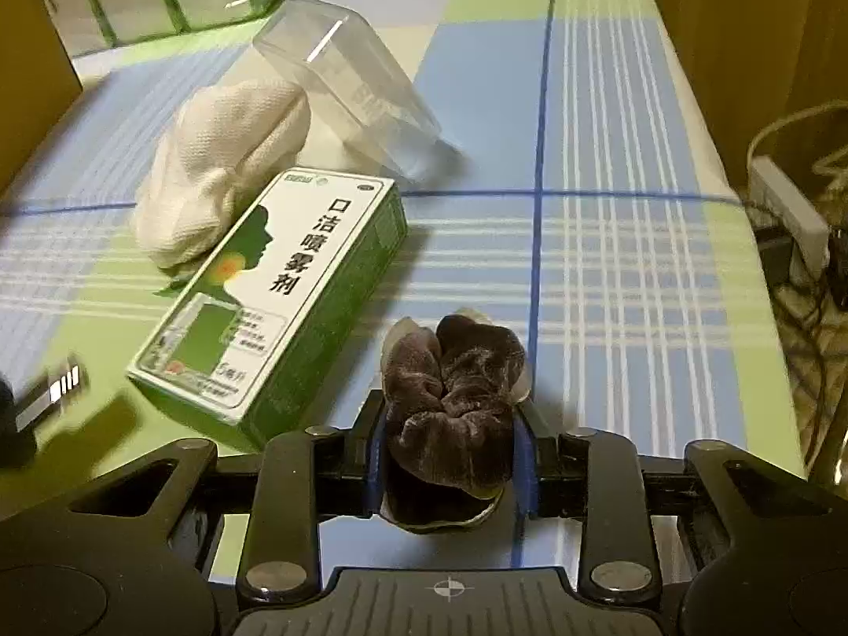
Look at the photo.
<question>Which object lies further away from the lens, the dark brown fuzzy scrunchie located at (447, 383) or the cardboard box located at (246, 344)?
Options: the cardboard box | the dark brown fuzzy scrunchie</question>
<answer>the cardboard box</answer>
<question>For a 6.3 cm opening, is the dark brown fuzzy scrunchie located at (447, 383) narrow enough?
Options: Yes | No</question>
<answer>Yes</answer>
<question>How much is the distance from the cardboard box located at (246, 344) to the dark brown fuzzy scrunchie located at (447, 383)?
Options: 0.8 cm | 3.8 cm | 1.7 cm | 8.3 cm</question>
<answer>8.3 cm</answer>
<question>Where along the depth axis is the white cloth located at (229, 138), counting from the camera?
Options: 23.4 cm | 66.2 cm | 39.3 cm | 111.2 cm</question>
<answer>23.4 cm</answer>
